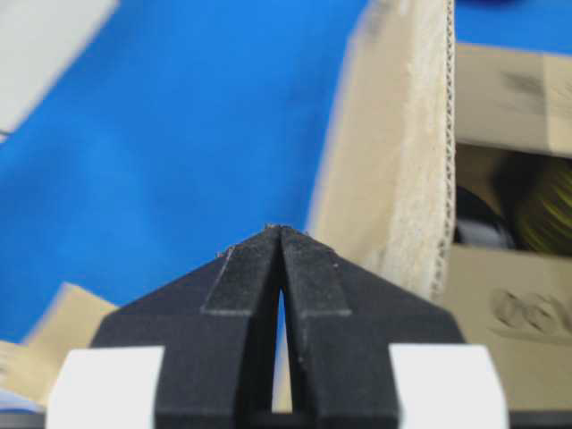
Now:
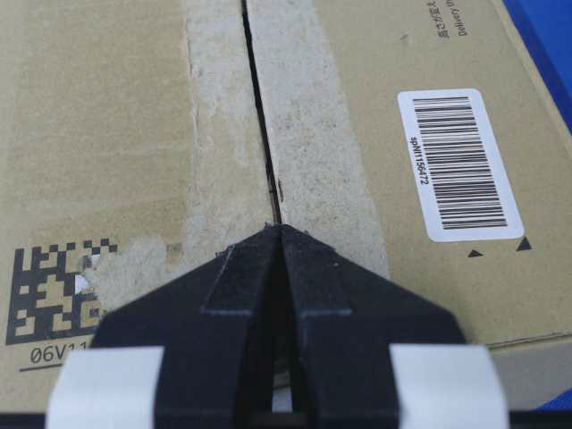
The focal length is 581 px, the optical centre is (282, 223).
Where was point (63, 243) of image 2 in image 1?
hidden
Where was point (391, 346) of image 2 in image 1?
on the gripper
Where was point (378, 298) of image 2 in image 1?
on the gripper
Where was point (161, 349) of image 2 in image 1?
on the gripper
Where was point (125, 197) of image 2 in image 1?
hidden
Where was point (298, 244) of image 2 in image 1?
on the gripper
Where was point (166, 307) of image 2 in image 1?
on the gripper
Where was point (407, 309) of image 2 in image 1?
on the gripper
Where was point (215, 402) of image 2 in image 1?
on the gripper
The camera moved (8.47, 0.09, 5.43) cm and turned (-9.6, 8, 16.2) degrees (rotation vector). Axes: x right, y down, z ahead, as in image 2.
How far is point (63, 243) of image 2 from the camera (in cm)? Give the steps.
Match in image 1: hidden, so can't triangulate
Depth by eye ~ 15.8 cm
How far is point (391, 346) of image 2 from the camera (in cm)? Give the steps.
Match in image 1: it moves with the camera, so can't triangulate
Depth by eye ~ 8.4 cm
